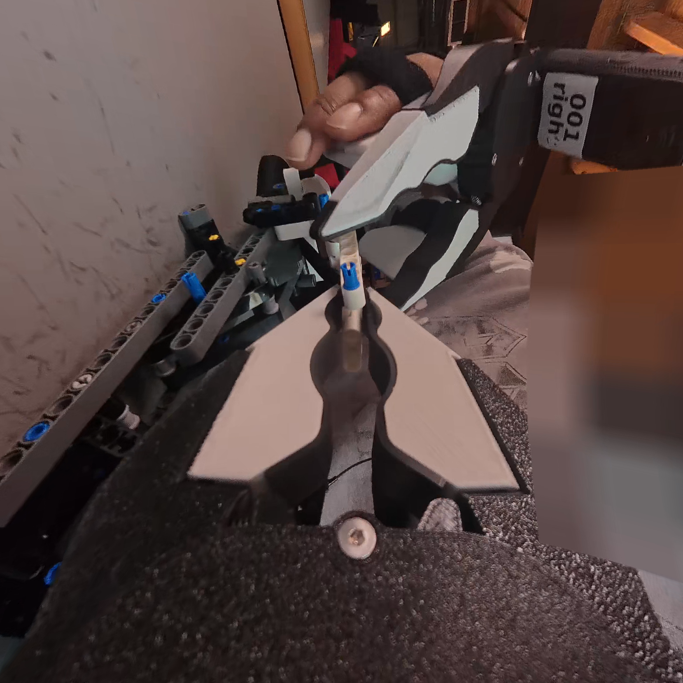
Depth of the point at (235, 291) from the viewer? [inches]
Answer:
5.5 in
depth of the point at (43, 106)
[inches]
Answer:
4.1 in
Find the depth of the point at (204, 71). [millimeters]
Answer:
211 mm
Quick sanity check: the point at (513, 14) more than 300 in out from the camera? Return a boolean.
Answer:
false
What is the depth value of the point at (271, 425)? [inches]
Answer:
3.0 in
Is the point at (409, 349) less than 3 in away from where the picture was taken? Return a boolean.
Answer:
false
